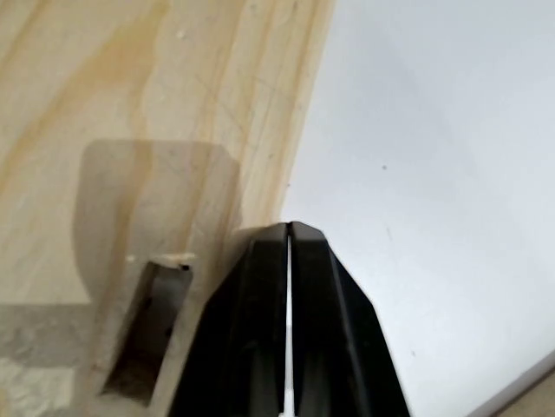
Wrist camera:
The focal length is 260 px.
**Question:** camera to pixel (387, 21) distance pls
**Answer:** Looks like 118 mm.

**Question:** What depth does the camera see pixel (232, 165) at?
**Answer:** The depth is 96 mm.

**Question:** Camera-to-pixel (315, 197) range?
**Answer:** Roughly 100 mm from the viewpoint.

